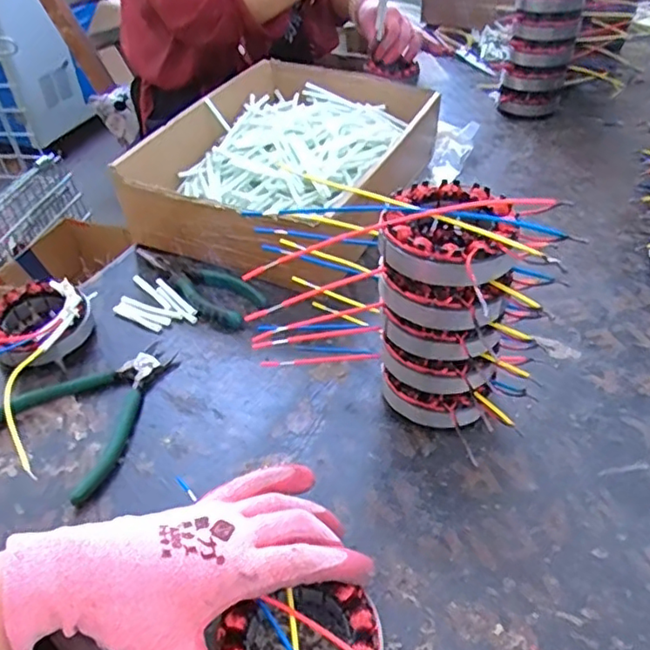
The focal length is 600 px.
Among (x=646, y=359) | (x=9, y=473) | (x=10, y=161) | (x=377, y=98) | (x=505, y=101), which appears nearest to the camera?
(x=9, y=473)

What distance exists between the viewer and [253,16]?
33.29 inches

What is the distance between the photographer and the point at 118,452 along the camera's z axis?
445 mm

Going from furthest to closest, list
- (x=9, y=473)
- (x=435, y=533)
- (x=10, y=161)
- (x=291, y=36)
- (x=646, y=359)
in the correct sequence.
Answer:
(x=10, y=161) → (x=291, y=36) → (x=646, y=359) → (x=9, y=473) → (x=435, y=533)

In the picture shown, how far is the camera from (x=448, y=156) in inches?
30.17

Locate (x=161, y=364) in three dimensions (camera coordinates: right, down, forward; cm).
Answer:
(-13.7, 3.3, 50.7)

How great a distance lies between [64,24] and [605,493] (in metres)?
1.199

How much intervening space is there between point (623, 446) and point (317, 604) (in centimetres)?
24.9

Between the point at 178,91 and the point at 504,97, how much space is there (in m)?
0.512

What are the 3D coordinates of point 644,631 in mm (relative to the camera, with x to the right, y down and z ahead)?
(182, 174, 343)

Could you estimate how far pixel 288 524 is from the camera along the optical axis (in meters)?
0.333

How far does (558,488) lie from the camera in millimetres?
414

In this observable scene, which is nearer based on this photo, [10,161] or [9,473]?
[9,473]

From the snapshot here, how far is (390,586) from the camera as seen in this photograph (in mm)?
368

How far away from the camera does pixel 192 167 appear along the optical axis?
0.670 meters

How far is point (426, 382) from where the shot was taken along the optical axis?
0.428 meters

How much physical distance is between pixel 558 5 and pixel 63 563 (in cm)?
84.3

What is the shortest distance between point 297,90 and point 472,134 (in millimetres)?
238

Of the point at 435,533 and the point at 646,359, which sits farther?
the point at 646,359

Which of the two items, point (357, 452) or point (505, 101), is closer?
point (357, 452)

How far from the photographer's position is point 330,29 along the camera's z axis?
1087 mm

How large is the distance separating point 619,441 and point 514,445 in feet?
0.254

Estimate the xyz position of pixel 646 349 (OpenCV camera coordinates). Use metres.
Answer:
(0.274, 0.021, 0.513)
